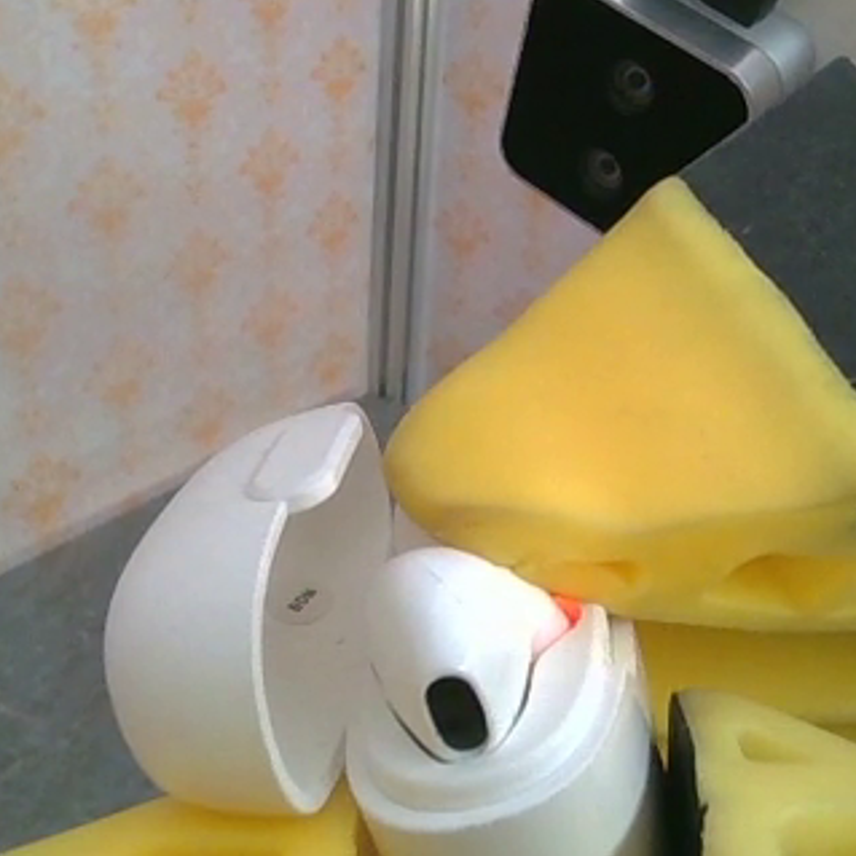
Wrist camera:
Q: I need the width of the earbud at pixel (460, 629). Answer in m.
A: About 0.012 m
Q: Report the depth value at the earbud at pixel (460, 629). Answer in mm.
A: About 71 mm
